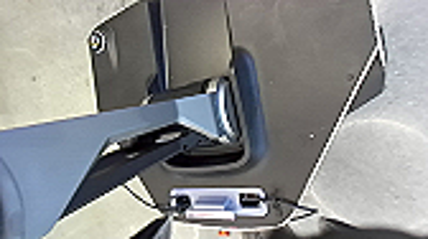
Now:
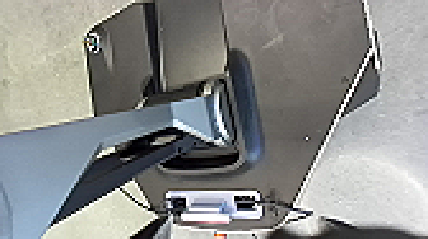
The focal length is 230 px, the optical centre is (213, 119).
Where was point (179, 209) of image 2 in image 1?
[184, 207]
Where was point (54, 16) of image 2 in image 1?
[59, 15]
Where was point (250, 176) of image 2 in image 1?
[255, 174]
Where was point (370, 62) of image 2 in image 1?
[375, 60]
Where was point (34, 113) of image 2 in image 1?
[40, 111]
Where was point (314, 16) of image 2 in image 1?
[319, 13]
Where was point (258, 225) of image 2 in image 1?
[263, 222]
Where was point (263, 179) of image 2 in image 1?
[268, 176]
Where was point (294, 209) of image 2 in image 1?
[299, 207]
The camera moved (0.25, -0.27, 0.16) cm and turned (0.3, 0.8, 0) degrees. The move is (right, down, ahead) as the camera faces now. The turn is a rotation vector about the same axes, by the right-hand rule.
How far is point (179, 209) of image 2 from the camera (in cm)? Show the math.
In image 1: (184, 207)
Lens distortion: small
With the camera's turn undone = (184, 207) rotated by (-0.3, -0.8, 0) degrees = (181, 209)
Disparity in x = 181 - 179 = 2 px, too small to triangulate
Depth by eye ≈ 51.1 cm
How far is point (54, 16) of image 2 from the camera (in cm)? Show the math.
In image 1: (59, 15)
Lens distortion: small
With the camera's turn undone = (59, 15) rotated by (-0.3, -0.8, 0) degrees = (55, 15)
Disparity in x = 55 - 54 = 1 px, too small to triangulate
Depth by eye ≈ 106.1 cm
